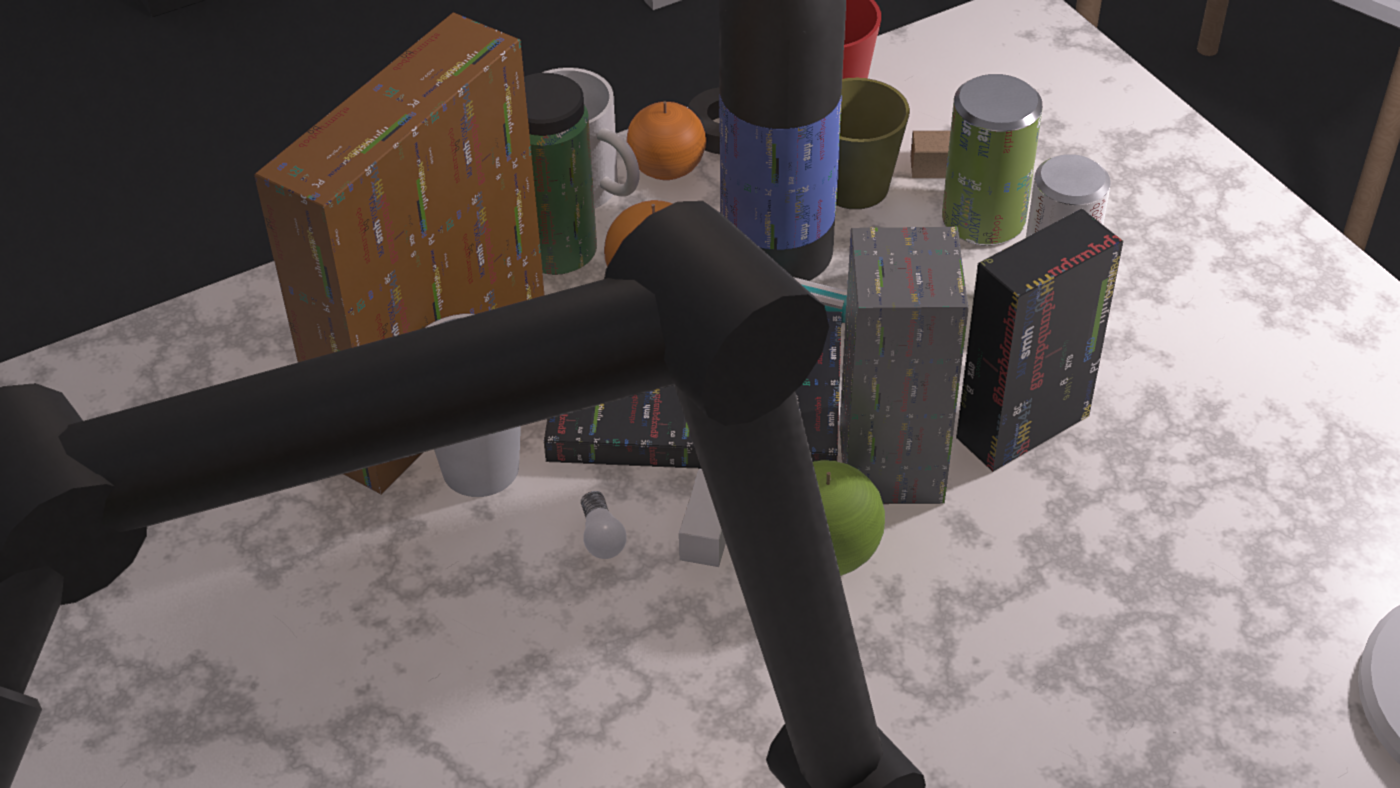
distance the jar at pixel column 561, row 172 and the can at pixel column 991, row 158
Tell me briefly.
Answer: roughly 0.32 m
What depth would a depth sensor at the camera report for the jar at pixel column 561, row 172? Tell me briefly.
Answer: Depth: 1.44 m.
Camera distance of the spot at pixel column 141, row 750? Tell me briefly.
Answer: It's about 1.23 m away.
